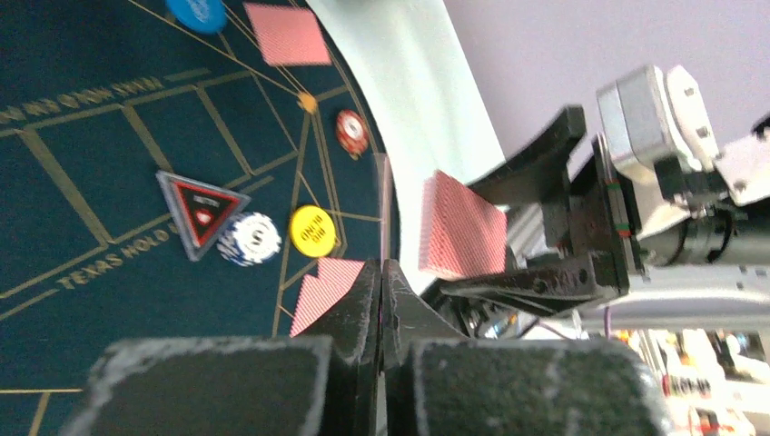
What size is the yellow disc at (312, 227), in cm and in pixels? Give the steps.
Physical size ≈ 5.2 cm
Edge pixels: (312, 205), (312, 257)
Size in pixels = 257 − 205 = 52 px
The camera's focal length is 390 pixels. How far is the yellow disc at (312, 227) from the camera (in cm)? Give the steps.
Depth = focal length × physical size ÷ size in pixels = 390 × 5.2 ÷ 52 = 39.0 cm
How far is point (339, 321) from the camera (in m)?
0.086
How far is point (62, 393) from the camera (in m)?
0.235
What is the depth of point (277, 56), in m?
0.404
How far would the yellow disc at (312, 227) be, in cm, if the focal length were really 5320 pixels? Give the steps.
Depth = focal length × physical size ÷ size in pixels = 5320 × 5.2 ÷ 52 = 532.0 cm
